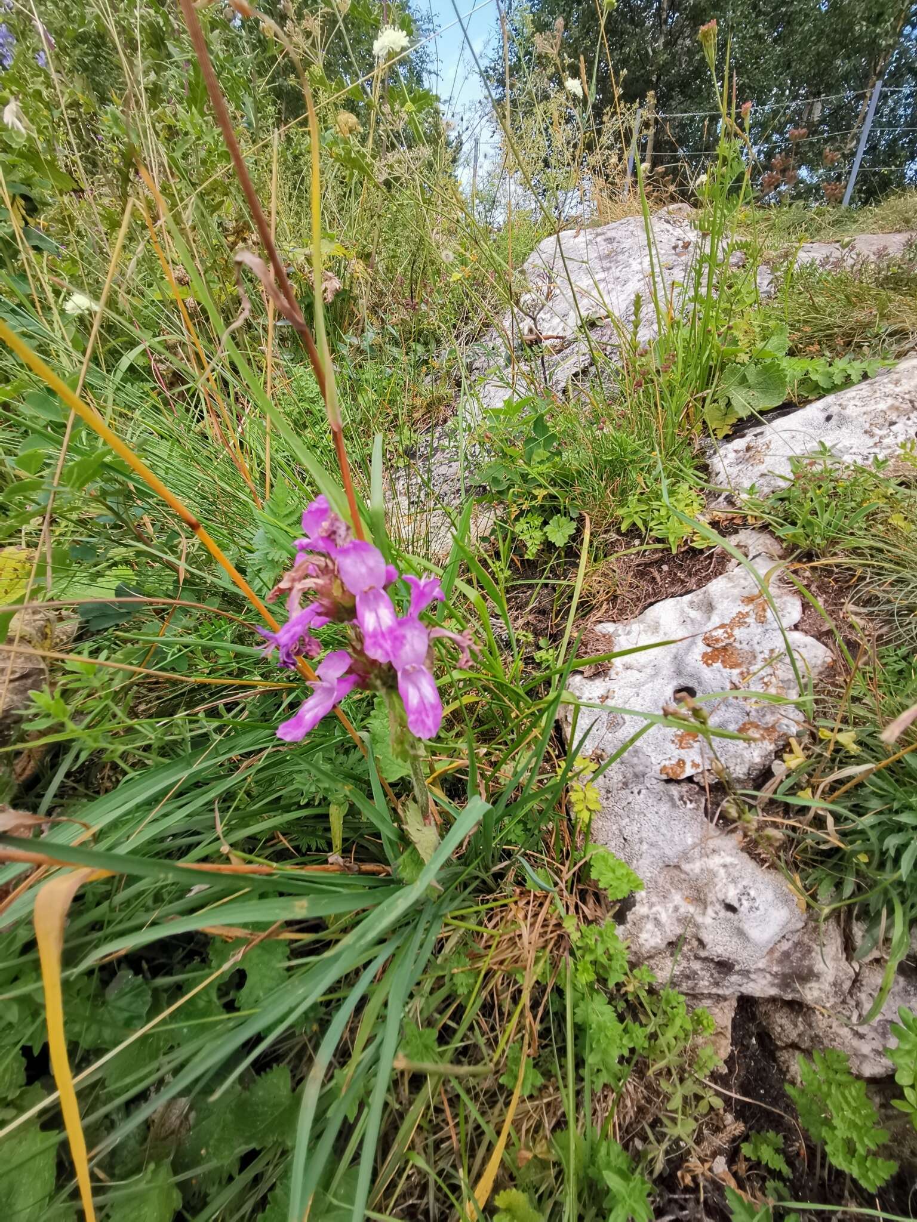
Operator: Estimate depth: the flower petal at pixel column 378, row 625.
Robot: 5.0 inches
Operator: Estimate depth: the magenta flower cluster at pixel column 369, row 619.
Robot: 5.0 inches
Operator: Estimate depth: the point at column 471, row 990.
Robot: 7.4 inches
